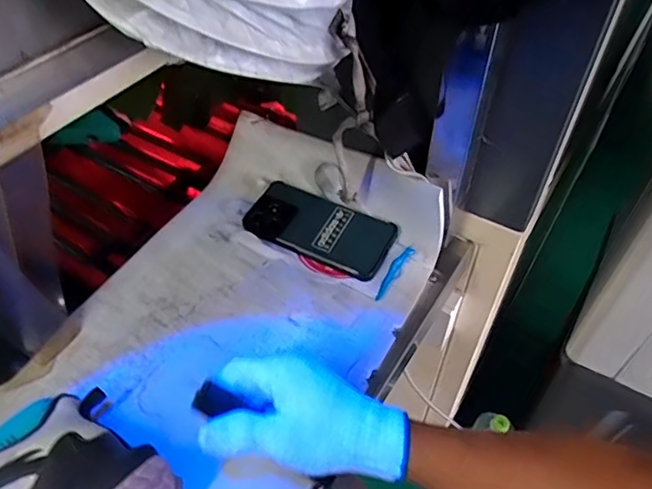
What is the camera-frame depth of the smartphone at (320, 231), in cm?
60.6
